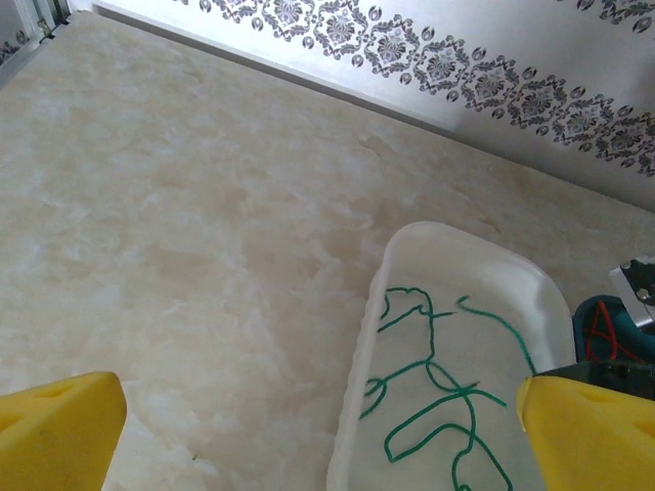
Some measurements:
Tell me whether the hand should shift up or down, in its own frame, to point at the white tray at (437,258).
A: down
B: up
A
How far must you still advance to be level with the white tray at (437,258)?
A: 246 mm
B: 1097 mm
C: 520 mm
A
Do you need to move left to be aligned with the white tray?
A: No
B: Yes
A
